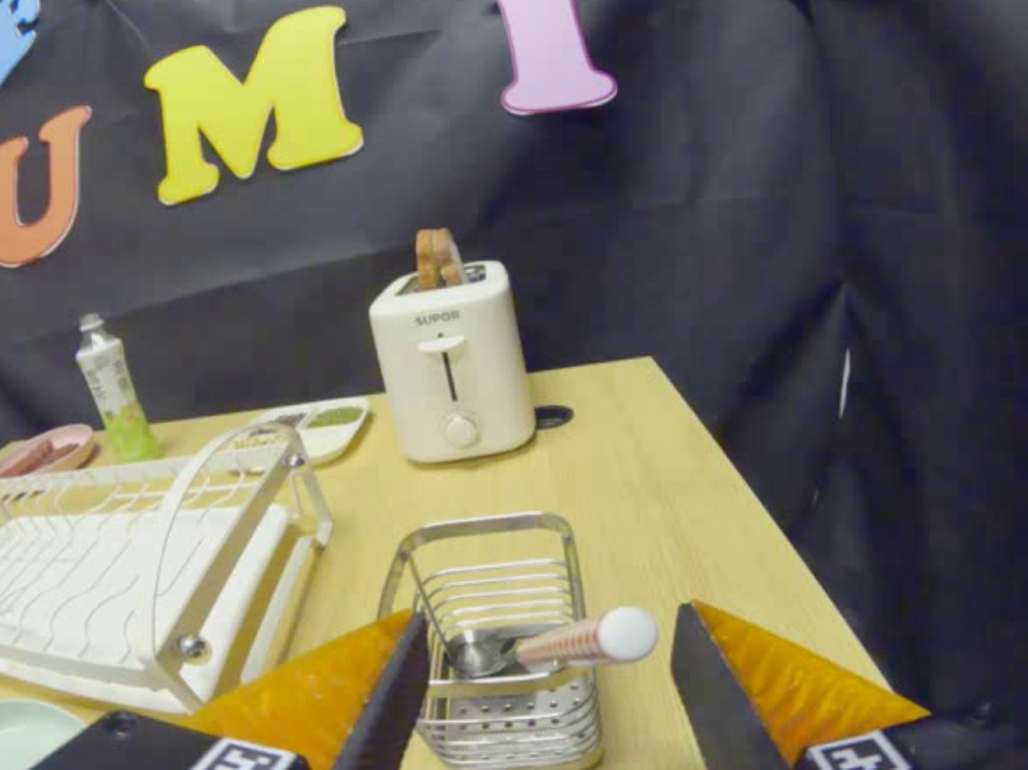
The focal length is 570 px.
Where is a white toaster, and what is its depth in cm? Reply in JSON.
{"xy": [454, 362], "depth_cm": 45.0}
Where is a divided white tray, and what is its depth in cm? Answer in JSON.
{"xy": [312, 427], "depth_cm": 60.9}
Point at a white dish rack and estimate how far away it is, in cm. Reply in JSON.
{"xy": [103, 566], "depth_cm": 32.8}
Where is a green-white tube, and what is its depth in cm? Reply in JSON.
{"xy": [115, 390], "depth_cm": 52.3}
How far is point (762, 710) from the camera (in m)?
0.087
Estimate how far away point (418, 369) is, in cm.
45.6
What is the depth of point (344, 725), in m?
0.086
